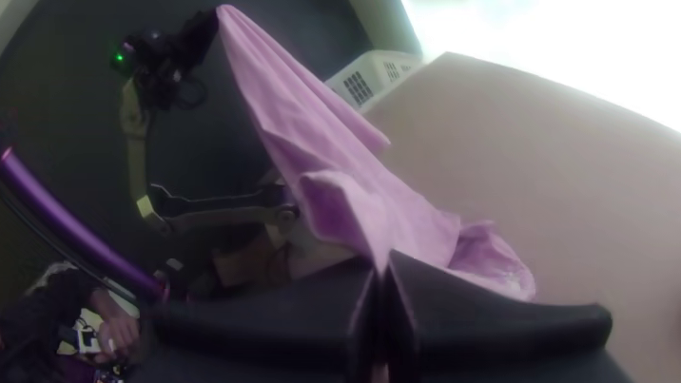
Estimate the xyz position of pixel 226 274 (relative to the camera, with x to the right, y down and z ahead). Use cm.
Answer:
(-66.1, 47.6, 176.5)

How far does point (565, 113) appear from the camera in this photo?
0.552 m

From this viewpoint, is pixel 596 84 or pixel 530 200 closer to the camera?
pixel 530 200

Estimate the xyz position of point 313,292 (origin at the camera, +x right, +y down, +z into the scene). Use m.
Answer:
(-0.006, 0.020, 0.063)

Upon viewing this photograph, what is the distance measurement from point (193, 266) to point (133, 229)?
1.700 feet

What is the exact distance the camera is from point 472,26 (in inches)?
37.79

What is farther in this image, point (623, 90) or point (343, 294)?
point (623, 90)

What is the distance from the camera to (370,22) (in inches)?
63.25

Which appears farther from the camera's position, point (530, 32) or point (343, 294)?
point (530, 32)

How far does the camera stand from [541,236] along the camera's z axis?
0.442m

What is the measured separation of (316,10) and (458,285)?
1.842 meters

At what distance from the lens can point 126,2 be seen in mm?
1191

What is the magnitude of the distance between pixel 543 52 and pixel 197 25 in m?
0.899

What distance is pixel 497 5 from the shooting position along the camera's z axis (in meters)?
0.785

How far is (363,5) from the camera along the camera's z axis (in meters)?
1.528

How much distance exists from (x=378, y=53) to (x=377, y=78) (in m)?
0.127

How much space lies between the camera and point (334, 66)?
1.790 metres

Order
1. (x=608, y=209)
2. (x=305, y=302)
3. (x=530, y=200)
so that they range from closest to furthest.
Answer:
1. (x=305, y=302)
2. (x=608, y=209)
3. (x=530, y=200)

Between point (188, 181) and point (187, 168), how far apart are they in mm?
79

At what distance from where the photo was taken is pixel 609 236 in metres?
0.368

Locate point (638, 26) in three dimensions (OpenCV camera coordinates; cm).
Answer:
(64.5, -36.3, 41.9)

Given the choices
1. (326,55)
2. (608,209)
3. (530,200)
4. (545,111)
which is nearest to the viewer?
(608,209)

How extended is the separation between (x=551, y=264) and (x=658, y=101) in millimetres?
530
